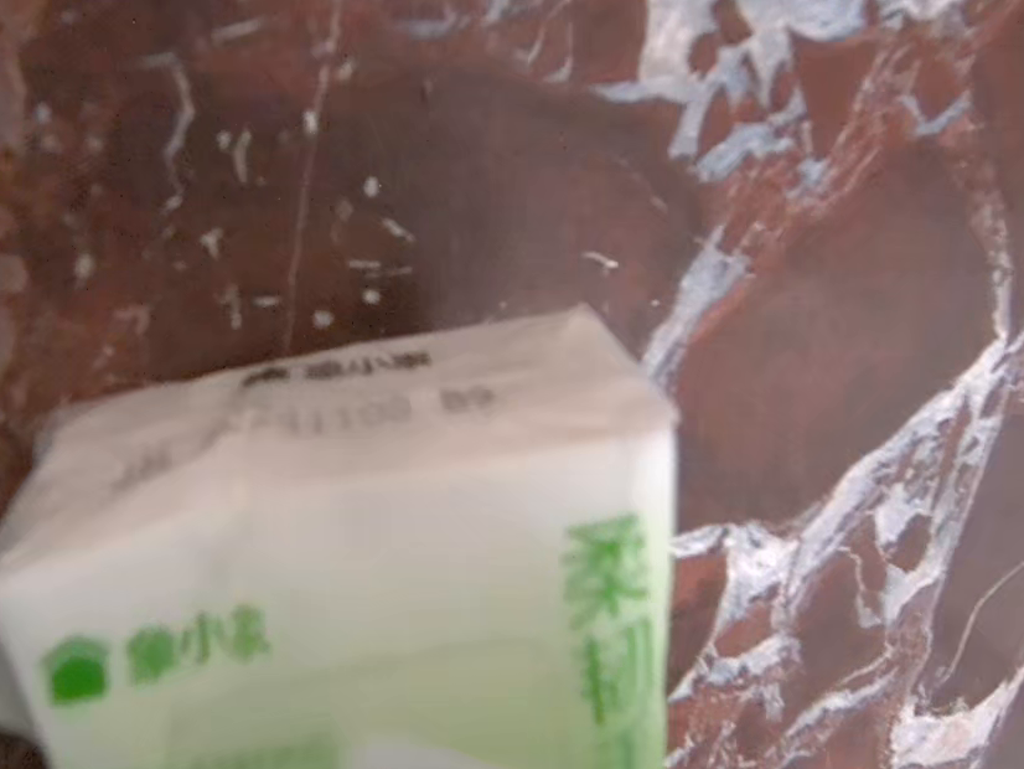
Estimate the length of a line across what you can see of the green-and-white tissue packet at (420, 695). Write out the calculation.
Actual span ≈ 4.8 cm
Endpoints: (19, 695), (665, 695)
Span in the image = 665 − 19 = 646 px
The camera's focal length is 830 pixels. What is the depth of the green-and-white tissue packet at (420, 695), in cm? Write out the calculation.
Distance from the camera = focal length × actual span / span in the image = 830 × 4.8 / 646 = 6.2 cm
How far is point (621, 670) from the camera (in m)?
0.064
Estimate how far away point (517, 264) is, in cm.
9.7
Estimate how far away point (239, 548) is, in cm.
5.8
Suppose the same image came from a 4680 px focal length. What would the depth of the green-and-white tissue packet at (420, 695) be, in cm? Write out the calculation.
Distance from the camera = focal length × actual span / span in the image = 4680 × 4.8 / 646 = 34.8 cm
